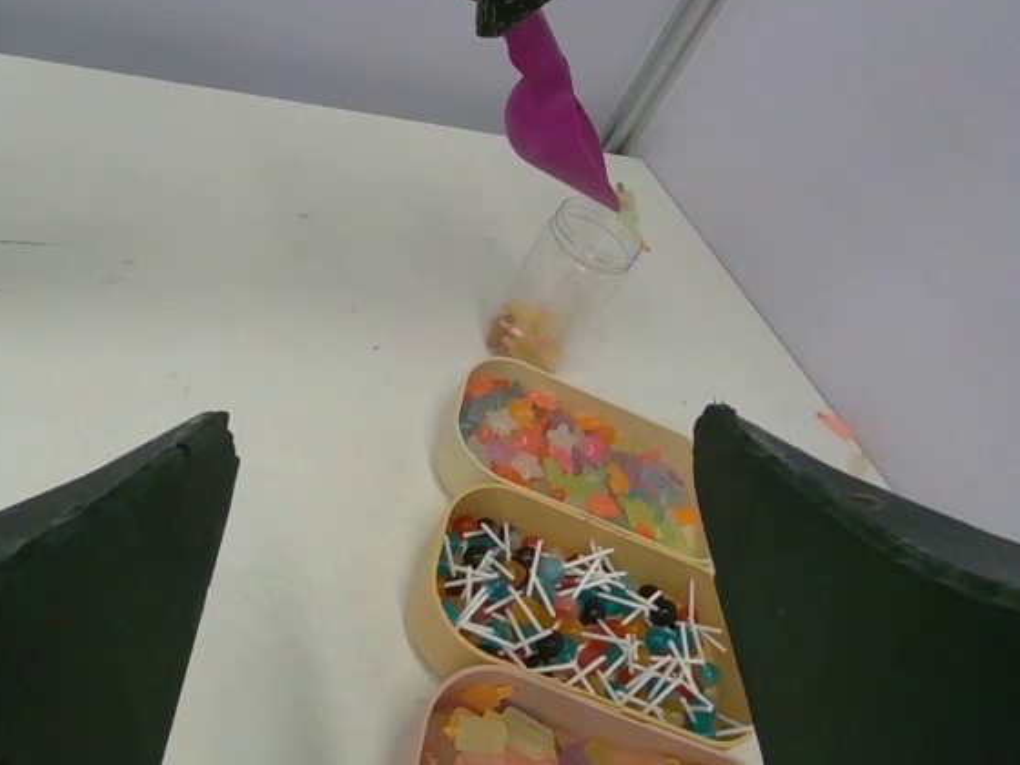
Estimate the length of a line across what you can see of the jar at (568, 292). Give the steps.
Actual size: about 6.0 cm
Opposite edges: (523, 263), (597, 312)
Size in pixels = sqrt((597 - 523)^2 + (312 - 263)^2) = 89 px
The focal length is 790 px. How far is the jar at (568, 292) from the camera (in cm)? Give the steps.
Depth = focal length * actual size / size in pixels = 790 * 6.0 / 89 = 53.3 cm
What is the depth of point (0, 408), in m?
0.39
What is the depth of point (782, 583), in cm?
10.8
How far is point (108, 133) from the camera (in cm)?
57.1
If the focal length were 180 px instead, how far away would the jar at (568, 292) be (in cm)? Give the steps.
Depth = focal length * actual size / size in pixels = 180 * 6.0 / 89 = 12.1 cm
